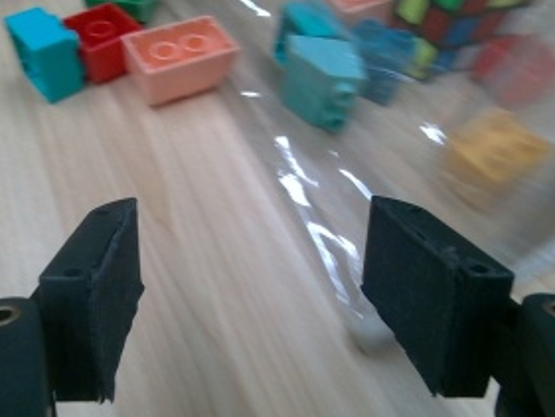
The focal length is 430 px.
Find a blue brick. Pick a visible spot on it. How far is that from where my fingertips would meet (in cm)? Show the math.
Where the fingertips would meet: at (250, 230), depth ≈ 11.2 cm
Blue brick: at (44, 42), depth ≈ 19.0 cm
Forward = object depth - fingertip depth = 19.0 - 11.2 = 7.8 cm
Right of the fingertips ≈ -8.5 cm
Down from the fingertips ≈ -7.8 cm
Total distance = sqrt(forward^2 + right^2 + down^2) = sqrt(7.8^2 + (-8.5)^2 + (-7.8)^2) = 13.9 cm
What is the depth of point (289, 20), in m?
0.216
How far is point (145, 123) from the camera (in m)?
0.207
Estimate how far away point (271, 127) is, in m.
0.209
